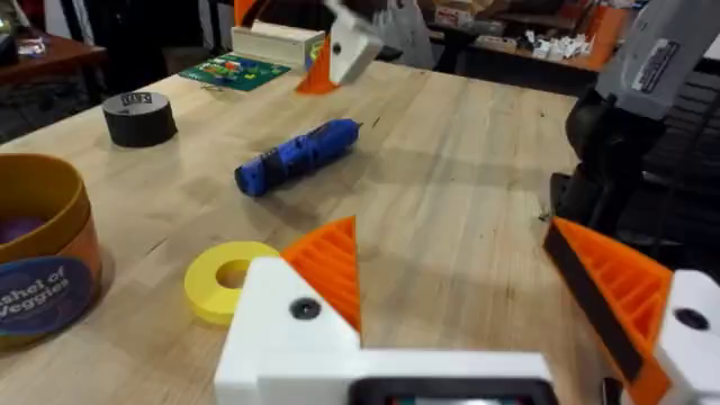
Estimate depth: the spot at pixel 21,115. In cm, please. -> roughly 261.6 cm
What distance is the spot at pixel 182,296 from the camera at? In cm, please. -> roughly 36.0 cm
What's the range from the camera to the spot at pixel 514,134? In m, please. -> roughly 0.688 m
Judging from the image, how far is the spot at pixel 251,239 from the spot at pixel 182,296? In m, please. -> roughly 0.093 m
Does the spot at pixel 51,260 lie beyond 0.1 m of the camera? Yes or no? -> yes
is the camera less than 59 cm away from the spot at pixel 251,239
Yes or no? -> yes
